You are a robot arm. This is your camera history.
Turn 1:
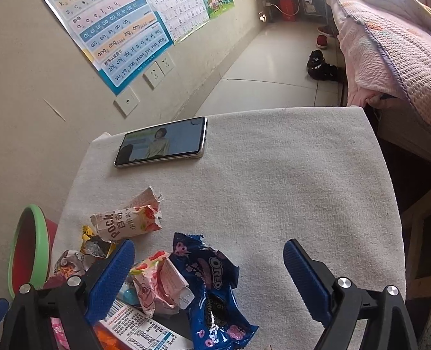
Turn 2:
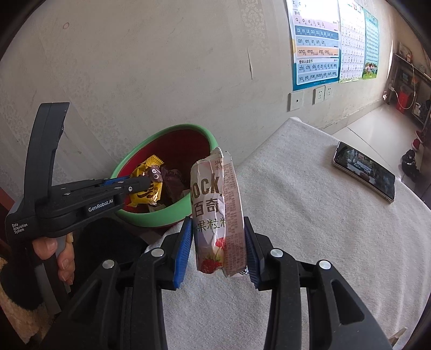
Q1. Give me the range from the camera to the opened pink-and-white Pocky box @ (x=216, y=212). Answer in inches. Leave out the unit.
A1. 4.3

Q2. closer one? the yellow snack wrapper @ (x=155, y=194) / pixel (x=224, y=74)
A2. yellow snack wrapper @ (x=155, y=194)

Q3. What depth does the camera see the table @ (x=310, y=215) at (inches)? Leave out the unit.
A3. 8.5

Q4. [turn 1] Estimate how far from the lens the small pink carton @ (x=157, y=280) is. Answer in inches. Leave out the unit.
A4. 6.0

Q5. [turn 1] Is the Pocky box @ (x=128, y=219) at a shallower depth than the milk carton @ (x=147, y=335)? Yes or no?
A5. no

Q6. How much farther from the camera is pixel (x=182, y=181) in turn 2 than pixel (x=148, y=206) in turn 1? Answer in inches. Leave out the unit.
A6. 10.1

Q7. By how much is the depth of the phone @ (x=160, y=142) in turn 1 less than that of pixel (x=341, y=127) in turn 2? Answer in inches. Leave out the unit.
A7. 23.1

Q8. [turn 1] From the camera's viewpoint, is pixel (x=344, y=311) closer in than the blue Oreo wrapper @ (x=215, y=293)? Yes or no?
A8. yes

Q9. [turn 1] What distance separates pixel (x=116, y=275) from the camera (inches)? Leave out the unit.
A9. 3.2

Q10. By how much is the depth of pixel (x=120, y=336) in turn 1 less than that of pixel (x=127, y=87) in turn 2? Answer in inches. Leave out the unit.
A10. 8.8

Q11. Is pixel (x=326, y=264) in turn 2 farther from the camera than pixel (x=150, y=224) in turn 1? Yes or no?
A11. no

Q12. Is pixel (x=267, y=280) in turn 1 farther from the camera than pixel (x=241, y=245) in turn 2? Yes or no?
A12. yes

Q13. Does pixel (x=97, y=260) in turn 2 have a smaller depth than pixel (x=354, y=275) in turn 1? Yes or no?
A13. no

